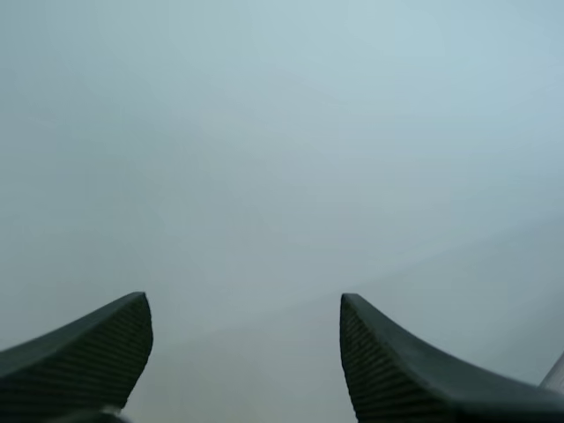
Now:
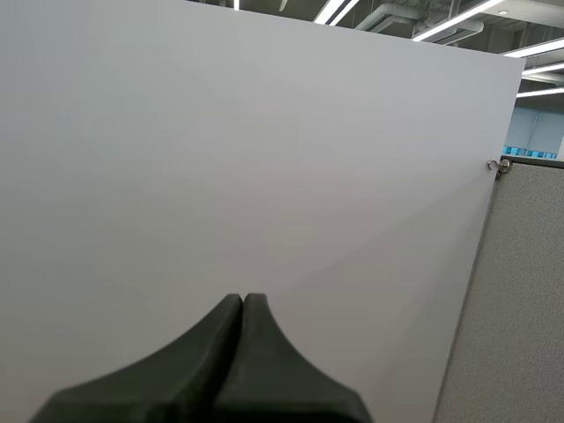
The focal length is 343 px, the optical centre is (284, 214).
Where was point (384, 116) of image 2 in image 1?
[549, 66]
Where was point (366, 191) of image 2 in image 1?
[480, 180]
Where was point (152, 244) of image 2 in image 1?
[163, 204]
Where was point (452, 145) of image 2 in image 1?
out of view
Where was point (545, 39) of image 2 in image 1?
out of view
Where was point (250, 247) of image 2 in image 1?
[296, 230]
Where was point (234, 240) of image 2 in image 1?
[276, 217]
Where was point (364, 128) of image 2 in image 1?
[509, 80]
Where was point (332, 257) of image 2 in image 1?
[406, 263]
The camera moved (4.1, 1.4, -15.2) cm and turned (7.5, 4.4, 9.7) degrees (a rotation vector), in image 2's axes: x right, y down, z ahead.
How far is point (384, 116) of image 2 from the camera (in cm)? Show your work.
In image 1: (549, 66)
Lens distortion: small
With the camera's turn undone = (549, 66) rotated by (-7.5, -4.4, -9.7) degrees = (476, 87)
Shift in x = 476 - 384 = 92 px
Pixels from centre = 476 - 284 = 192 px
Depth = (focal length × move right - pixels from centre × move ahead) / shift = (343 × 4.1 - 192 × (-15.2)) / 92 = (1406.3 - (-2918.4)) / 92 = 4324.7 / 92 = 47.0 cm
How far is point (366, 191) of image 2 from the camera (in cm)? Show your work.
In image 1: (480, 180)
Lens distortion: small
With the camera's turn undone = (480, 180) rotated by (-7.5, -4.4, -9.7) degrees = (441, 196)
Shift in x = 441 - 366 = 75 px
Pixels from centre = 441 - 284 = 157 px
Depth = (focal length × move right - pixels from centre × move ahead) / shift = (343 × 4.1 - 157 × (-15.2)) / 75 = (1406.3 - (-2386.4)) / 75 = 3792.7 / 75 = 50.6 cm
